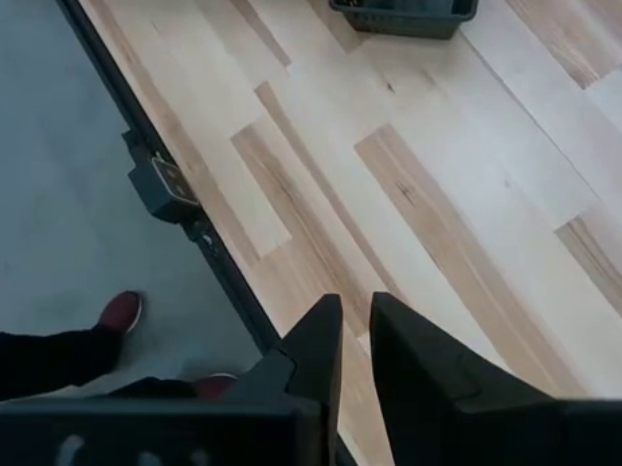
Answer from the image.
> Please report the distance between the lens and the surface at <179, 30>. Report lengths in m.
Around 0.428 m.
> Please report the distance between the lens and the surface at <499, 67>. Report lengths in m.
Around 0.363 m.
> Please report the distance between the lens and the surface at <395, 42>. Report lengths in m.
Around 0.383 m.
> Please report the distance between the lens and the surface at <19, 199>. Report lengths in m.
Around 1.474 m.
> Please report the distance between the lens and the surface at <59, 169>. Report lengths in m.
Around 1.455 m.
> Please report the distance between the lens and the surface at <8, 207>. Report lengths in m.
Around 1.479 m.
